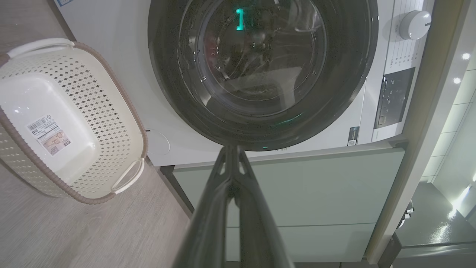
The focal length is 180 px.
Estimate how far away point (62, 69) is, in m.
0.390
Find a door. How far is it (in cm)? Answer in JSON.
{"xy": [167, 75], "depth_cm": 44.4}
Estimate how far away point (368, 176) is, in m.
0.593
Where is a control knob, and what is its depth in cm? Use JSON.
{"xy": [414, 24], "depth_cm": 35.4}
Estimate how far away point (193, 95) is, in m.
0.471
